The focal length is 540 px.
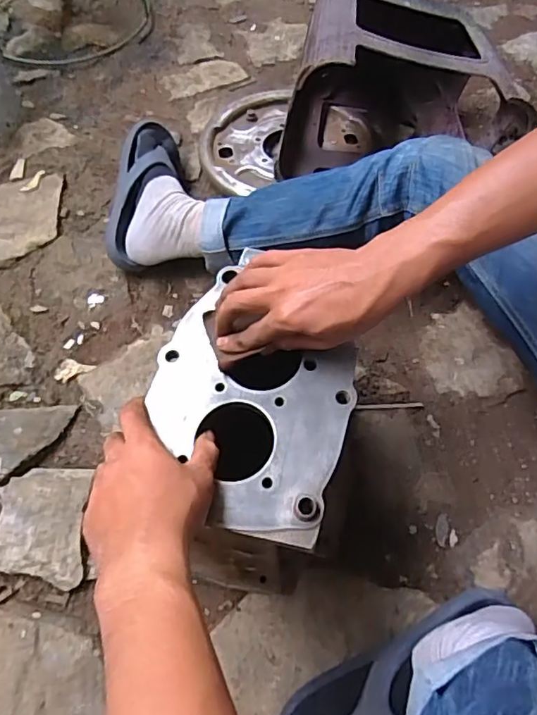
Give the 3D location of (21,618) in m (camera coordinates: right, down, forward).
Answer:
(-0.247, 0.255, 0.640)

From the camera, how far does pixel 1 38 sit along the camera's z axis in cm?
107.9

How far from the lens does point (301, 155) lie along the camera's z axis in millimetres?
840

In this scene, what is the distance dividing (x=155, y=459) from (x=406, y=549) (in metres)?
0.372

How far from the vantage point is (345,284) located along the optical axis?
0.408m

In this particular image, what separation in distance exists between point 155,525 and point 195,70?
975mm

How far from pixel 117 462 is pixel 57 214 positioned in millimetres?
600

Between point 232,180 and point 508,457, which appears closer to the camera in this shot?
point 508,457

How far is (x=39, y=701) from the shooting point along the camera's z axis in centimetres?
59.0

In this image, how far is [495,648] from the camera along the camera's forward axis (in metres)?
0.426

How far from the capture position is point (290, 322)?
16.37 inches

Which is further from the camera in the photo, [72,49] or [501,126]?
[72,49]

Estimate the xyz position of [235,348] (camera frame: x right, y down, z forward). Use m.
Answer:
(-0.026, -0.012, 0.469)

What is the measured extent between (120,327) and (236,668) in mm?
434

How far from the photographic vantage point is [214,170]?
33.77 inches

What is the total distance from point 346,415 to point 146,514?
171 mm

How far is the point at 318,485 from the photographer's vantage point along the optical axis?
1.410 feet

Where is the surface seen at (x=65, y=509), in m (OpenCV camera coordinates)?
(-0.221, 0.159, 0.671)

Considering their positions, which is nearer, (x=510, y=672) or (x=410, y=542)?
(x=510, y=672)

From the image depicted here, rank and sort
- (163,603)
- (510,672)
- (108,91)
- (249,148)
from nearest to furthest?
(163,603), (510,672), (249,148), (108,91)

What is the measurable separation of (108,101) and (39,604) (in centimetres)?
82.8

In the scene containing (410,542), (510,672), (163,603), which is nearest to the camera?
(163,603)

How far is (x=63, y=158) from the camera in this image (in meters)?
0.931
